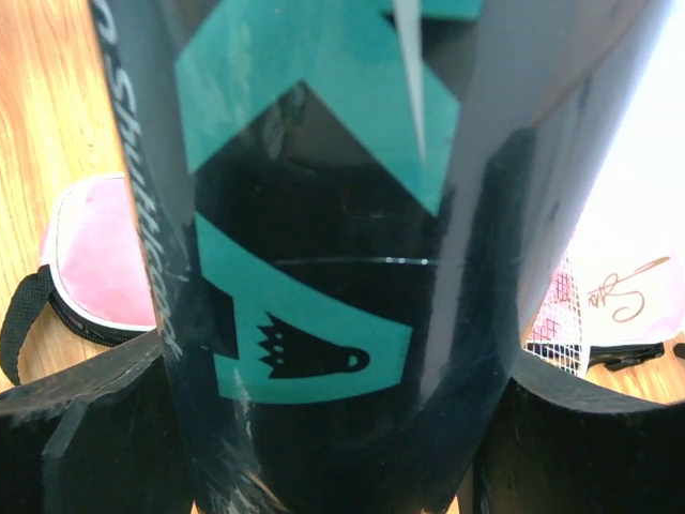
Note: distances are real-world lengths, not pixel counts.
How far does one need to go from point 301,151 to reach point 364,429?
0.139 ft

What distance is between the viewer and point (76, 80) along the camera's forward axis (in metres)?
0.31

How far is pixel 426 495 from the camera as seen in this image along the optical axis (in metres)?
0.08

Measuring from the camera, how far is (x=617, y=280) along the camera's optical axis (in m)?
0.52

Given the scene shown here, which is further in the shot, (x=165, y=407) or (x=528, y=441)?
(x=165, y=407)

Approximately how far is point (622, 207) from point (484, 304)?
609mm

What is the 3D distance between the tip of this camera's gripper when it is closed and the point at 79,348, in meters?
0.18

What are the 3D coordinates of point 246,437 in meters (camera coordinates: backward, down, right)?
(-0.071, 0.028, -0.015)

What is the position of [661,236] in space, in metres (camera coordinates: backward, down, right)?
(-0.587, -0.027, 0.416)

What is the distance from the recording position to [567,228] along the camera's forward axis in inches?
2.48

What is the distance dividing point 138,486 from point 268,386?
0.05 metres

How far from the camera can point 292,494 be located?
7.6 cm

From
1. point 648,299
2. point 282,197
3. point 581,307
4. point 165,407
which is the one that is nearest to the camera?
point 282,197

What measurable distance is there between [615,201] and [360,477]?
23.82 inches

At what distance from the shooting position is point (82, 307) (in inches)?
9.75

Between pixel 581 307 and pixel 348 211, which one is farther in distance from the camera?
pixel 581 307

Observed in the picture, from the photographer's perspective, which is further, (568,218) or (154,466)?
(154,466)

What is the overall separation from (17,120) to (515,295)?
12.92 inches

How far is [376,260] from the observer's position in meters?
0.05

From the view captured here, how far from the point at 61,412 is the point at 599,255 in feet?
1.85

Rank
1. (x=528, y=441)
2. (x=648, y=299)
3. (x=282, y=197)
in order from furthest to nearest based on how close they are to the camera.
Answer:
(x=648, y=299), (x=528, y=441), (x=282, y=197)

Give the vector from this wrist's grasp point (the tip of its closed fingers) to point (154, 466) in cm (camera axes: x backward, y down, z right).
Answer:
(5.3, 2.7, -3.5)

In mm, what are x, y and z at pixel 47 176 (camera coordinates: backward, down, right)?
(-281, -50, -181)

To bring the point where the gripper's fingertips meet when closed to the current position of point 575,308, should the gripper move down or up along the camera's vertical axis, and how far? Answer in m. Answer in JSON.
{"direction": "down", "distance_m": 0.035}

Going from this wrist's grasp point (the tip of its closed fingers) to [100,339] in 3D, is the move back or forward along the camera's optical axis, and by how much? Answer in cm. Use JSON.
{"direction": "forward", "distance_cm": 10.7}

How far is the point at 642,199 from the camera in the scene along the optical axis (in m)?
0.59

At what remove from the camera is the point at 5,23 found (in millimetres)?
300
